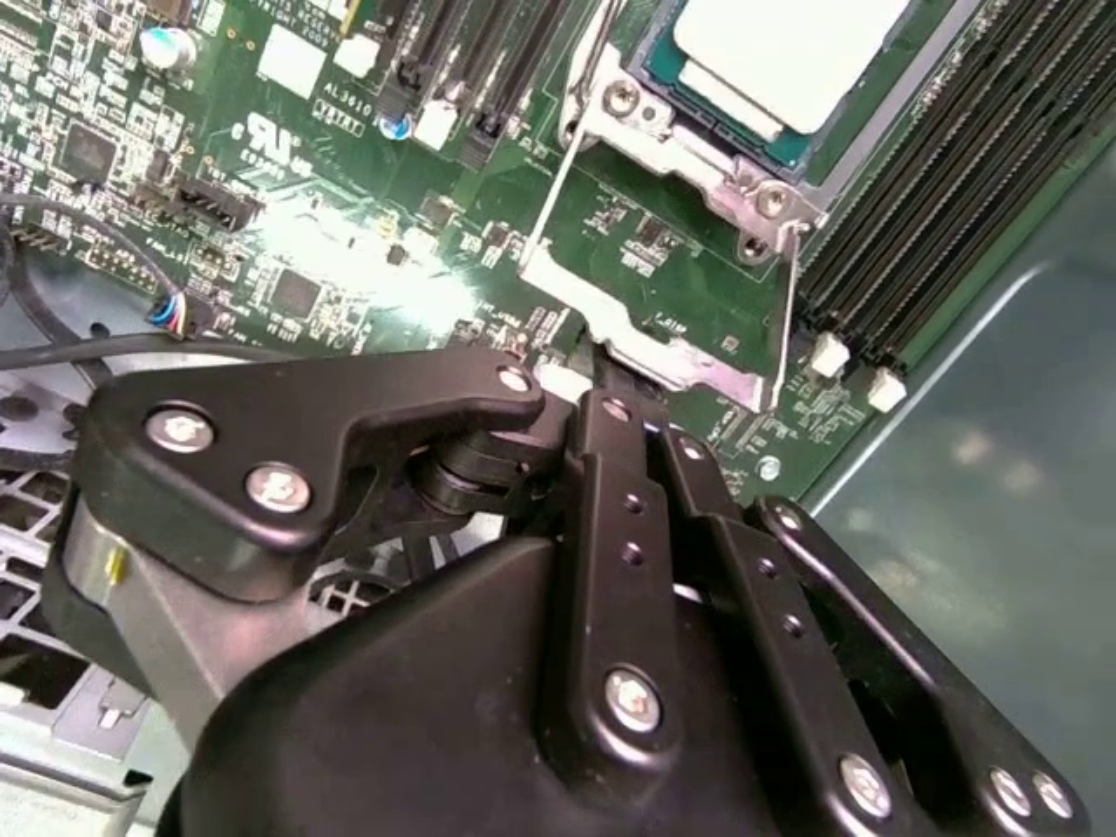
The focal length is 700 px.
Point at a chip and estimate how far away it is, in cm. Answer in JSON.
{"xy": [88, 152], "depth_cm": 17.1}
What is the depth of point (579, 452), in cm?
10.5
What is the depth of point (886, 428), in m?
0.20
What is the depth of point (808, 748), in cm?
6.7
